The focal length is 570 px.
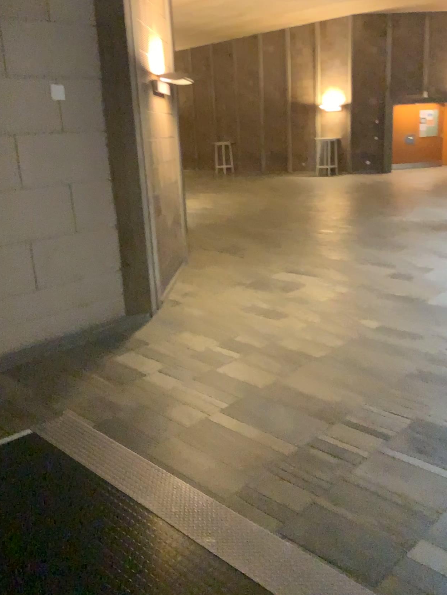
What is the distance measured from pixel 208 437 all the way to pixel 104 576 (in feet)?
3.54

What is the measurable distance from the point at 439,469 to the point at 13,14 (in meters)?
3.99

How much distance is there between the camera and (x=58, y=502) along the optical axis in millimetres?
2567

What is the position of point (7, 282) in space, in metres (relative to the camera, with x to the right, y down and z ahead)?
(-1.63, -0.11, 4.31)

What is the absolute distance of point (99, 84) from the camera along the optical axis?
4583 mm

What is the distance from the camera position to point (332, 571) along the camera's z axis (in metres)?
2.13

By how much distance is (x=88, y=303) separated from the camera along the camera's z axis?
16.0 ft

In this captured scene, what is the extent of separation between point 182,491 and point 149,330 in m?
2.24

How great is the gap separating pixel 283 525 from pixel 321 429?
829 mm

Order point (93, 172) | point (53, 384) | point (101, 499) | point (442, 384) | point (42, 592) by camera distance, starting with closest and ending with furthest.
point (42, 592) < point (101, 499) < point (442, 384) < point (53, 384) < point (93, 172)

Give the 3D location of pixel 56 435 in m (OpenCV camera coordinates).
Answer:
(-0.93, 0.77, 3.19)

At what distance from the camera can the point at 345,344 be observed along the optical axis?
4.29m

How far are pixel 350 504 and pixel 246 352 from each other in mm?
1839

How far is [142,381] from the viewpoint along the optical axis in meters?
3.84

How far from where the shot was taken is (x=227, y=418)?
10.8 feet

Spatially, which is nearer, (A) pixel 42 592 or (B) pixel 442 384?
(A) pixel 42 592

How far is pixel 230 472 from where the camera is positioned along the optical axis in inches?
109

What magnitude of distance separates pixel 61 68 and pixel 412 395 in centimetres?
346

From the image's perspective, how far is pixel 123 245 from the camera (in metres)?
4.98

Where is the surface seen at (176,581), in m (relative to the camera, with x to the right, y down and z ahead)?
(-0.17, 1.03, 2.09)

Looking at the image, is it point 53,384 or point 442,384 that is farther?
point 53,384

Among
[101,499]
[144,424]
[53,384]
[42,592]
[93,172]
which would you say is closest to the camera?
[42,592]

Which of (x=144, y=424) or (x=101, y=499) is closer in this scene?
(x=101, y=499)
